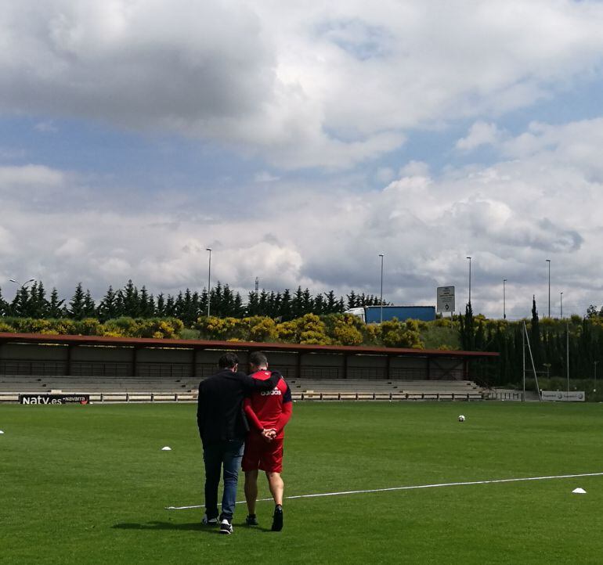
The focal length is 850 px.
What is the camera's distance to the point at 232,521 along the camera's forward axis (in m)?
10.8

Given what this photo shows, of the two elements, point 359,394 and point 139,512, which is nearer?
point 139,512

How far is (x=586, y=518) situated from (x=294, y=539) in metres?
4.33

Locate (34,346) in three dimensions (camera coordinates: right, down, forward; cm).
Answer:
(-2198, 526, 6994)

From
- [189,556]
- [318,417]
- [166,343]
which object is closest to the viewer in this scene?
[189,556]

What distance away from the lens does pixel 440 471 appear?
17.2m

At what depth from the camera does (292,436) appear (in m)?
26.9

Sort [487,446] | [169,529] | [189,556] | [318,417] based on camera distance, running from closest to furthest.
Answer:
1. [189,556]
2. [169,529]
3. [487,446]
4. [318,417]

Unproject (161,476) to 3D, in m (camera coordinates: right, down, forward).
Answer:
(-2.58, 3.59, 15.63)

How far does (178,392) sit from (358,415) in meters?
30.9

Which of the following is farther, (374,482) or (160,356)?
(160,356)

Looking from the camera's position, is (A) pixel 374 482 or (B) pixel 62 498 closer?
(B) pixel 62 498

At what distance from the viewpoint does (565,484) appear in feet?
50.0

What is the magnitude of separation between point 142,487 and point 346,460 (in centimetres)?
632

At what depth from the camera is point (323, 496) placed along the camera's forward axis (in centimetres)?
1323

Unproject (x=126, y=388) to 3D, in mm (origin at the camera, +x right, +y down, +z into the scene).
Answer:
(-14532, 8810, 70438)

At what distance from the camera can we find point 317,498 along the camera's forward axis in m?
13.0

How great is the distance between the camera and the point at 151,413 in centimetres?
4312

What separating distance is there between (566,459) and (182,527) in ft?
41.5

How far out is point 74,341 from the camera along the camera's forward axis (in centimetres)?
6812

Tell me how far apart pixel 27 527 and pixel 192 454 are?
10.1 metres

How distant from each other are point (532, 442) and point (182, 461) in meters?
12.1

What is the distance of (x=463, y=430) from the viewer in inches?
1242
